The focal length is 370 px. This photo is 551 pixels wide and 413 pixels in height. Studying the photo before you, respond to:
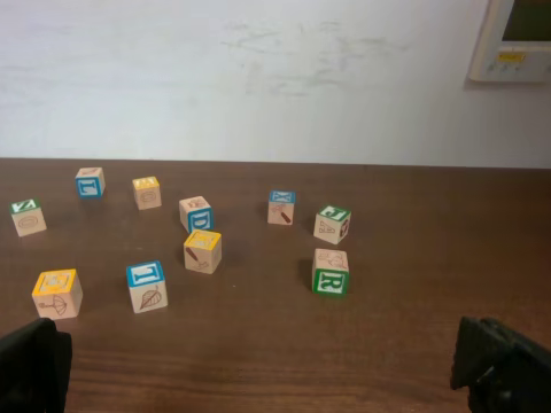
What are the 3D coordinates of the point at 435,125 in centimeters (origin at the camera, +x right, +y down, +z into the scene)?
(25.7, -13.1, 62.5)

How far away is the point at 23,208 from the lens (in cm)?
40.3

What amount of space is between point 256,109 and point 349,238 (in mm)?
263

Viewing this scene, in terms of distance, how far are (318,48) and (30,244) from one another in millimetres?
463

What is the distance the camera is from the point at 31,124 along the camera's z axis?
0.569 meters

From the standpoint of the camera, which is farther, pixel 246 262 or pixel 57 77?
pixel 57 77

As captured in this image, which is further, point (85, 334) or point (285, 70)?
point (285, 70)

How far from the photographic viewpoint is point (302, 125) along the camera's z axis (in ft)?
1.993

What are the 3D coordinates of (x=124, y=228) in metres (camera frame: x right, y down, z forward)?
(-0.183, 0.027, 0.436)

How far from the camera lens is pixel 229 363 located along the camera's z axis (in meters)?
0.287

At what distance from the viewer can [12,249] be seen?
0.386 meters

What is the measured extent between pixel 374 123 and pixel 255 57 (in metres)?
0.218

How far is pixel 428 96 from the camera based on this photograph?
601mm

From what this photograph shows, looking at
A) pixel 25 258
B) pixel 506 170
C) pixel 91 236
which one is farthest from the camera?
pixel 506 170

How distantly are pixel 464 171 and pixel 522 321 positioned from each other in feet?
1.144

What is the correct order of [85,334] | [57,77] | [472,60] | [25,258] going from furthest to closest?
1. [472,60]
2. [57,77]
3. [25,258]
4. [85,334]

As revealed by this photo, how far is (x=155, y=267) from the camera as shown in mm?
332

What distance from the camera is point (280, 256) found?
409mm

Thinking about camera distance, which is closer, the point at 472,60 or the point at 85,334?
the point at 85,334

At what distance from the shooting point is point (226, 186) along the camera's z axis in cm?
55.0

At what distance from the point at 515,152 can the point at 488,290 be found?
1.247 feet

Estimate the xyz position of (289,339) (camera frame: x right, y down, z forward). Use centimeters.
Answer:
(1.1, 11.0, 31.2)

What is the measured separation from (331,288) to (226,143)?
340mm
